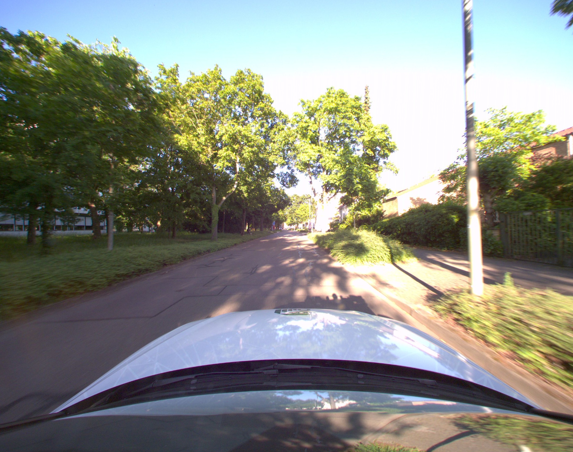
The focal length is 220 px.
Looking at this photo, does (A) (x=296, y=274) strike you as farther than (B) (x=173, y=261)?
No

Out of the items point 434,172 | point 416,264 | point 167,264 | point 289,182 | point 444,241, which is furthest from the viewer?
point 434,172

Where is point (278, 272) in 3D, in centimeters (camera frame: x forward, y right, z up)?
(760, -28, -157)

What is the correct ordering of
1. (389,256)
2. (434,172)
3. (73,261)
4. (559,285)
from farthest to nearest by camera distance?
(434,172)
(389,256)
(73,261)
(559,285)

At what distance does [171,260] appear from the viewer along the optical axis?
9.33 meters

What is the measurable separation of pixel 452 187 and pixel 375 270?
359 inches

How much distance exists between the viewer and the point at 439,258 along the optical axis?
8.40 metres

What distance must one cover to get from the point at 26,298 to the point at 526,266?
12.2 metres

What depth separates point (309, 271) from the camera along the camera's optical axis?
7.55 metres

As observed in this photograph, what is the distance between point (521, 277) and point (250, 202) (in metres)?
27.4

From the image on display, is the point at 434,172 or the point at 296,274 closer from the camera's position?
the point at 296,274

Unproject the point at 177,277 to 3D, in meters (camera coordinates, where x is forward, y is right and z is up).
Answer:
(7.27, -3.55, -1.69)

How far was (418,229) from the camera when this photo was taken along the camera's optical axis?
39.6 feet

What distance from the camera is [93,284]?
18.5ft

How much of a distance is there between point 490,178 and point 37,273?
1393 cm

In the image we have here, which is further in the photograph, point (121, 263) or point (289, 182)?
point (289, 182)

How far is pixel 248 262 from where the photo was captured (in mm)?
9700

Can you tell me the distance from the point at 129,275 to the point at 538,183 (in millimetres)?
15103

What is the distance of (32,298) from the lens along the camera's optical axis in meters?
4.31

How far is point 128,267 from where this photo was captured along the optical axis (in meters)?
6.96

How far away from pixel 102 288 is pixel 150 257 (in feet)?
8.09

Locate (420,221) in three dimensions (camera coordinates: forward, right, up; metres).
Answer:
(12.00, 7.41, 0.25)

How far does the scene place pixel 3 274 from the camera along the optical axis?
4.48m
